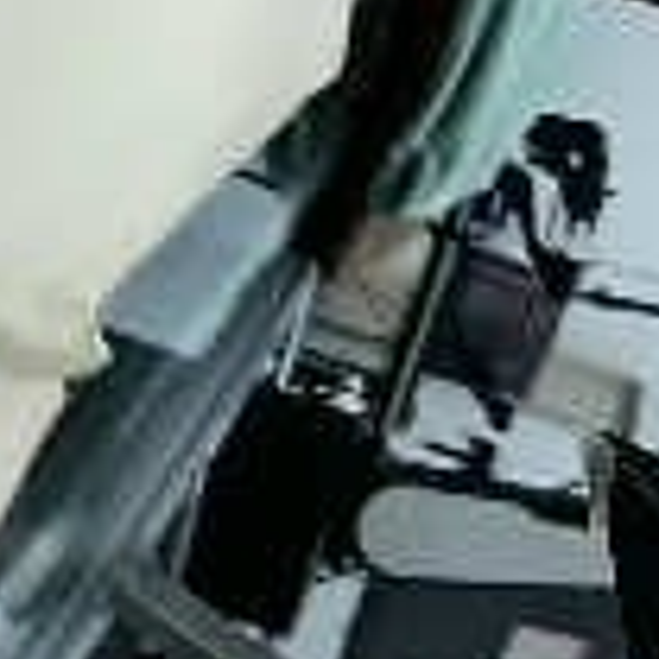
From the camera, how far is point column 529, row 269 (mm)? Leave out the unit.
3194
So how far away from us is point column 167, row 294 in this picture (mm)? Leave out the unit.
734
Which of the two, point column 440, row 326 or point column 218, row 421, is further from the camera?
point column 440, row 326
